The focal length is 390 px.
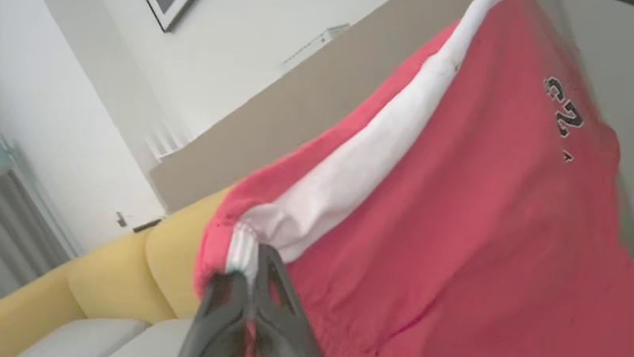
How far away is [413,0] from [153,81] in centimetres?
135.7

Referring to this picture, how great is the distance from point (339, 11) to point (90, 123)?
1284 mm

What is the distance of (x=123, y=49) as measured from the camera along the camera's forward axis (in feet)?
5.843

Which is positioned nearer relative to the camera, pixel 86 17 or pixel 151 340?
pixel 151 340

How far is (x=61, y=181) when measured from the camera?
7.607 feet

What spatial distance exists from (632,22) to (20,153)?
3.255 m

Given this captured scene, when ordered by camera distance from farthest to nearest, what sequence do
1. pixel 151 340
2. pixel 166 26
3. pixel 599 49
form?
1. pixel 166 26
2. pixel 151 340
3. pixel 599 49

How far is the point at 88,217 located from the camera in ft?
7.551

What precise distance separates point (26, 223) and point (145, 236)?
85.99 inches

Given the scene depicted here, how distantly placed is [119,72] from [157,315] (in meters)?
1.134

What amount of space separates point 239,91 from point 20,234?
99.65 inches

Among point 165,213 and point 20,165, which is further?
point 20,165

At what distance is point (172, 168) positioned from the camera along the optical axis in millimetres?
1576

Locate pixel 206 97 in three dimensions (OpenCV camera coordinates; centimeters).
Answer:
(-47.4, -35.1, 165.7)

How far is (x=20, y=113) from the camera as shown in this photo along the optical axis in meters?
2.253

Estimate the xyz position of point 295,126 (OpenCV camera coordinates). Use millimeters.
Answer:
(-64, -149, 1148)

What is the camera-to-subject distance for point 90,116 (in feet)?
5.684

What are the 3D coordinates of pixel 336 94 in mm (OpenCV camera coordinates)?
(46, -213, 1042)

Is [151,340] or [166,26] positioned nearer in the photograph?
[151,340]

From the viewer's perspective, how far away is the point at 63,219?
8.502 feet

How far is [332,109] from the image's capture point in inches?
41.72

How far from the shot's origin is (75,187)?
7.285 ft

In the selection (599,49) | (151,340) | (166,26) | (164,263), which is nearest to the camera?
(599,49)
